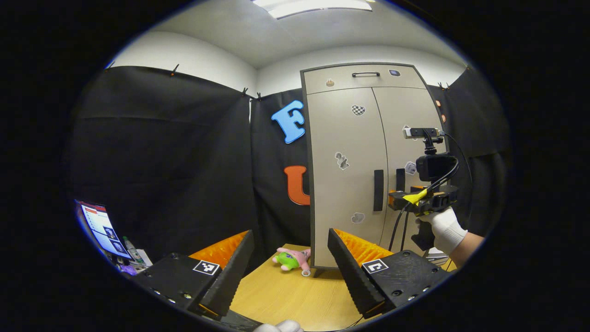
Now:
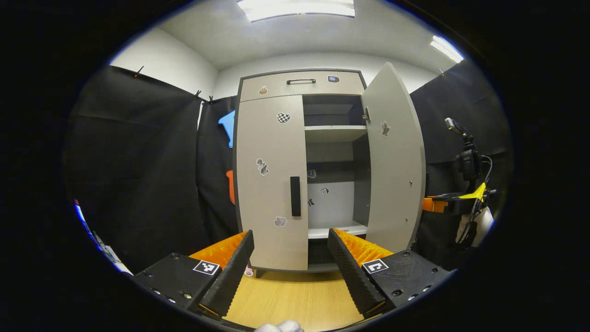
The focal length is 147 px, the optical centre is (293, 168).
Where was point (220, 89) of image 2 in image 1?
[264, 87]
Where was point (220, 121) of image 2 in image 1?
[273, 117]
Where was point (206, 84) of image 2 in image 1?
[248, 82]
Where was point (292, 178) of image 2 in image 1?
[376, 171]
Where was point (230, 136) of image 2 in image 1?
[288, 131]
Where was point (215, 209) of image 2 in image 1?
[271, 207]
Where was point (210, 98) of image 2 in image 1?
[258, 95]
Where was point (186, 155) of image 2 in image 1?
[240, 153]
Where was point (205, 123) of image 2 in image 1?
[256, 120]
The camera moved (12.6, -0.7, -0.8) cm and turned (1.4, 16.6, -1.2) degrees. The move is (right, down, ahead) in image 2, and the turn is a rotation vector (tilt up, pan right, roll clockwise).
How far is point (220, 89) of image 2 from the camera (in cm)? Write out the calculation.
In image 1: (264, 87)
Lens distortion: too large to triangulate
Estimated depth ~ 132.8 cm
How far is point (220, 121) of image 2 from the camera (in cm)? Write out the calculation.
In image 1: (273, 117)
Lens distortion: too large to triangulate
Estimated depth ~ 99.4 cm
